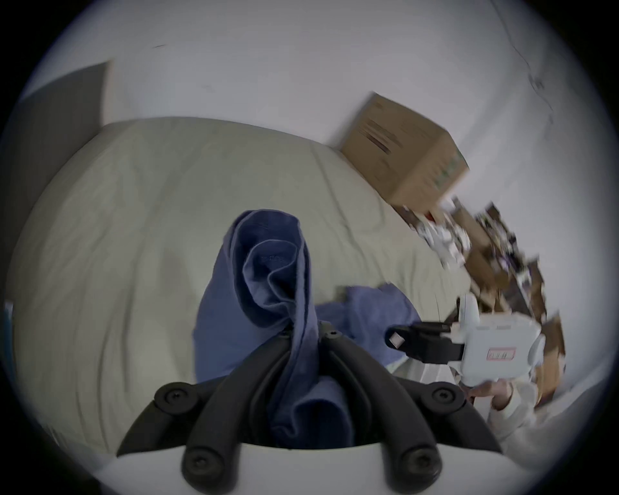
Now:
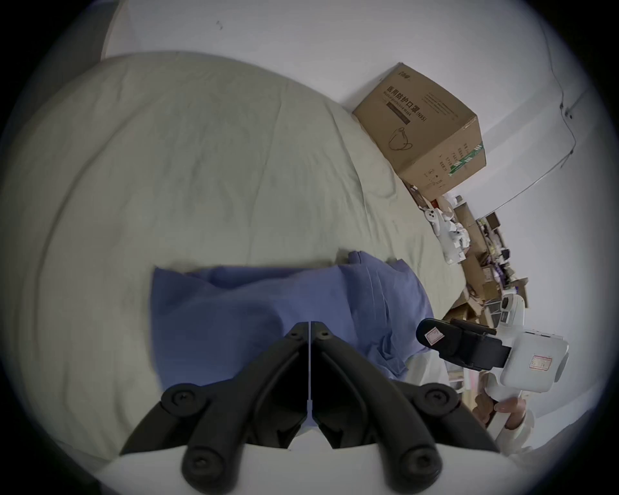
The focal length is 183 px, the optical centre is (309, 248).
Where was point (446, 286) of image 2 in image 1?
[444, 292]
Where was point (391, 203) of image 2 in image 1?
[379, 234]
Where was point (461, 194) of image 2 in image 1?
[457, 196]
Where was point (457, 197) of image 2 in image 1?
[454, 200]
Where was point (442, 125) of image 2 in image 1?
[417, 145]
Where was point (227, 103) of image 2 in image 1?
[235, 184]
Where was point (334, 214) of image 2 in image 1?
[328, 260]
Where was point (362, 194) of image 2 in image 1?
[351, 236]
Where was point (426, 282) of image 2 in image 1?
[420, 295]
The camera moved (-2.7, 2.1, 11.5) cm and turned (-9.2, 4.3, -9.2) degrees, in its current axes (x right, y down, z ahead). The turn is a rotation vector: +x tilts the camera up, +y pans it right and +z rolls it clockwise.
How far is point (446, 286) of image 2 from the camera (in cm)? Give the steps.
In image 1: (444, 292)
Lens distortion: too large to triangulate
Estimated depth ~ 54.6 cm
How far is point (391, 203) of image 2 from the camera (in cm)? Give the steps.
In image 1: (379, 234)
Lens distortion: too large to triangulate
Estimated depth ~ 47.0 cm
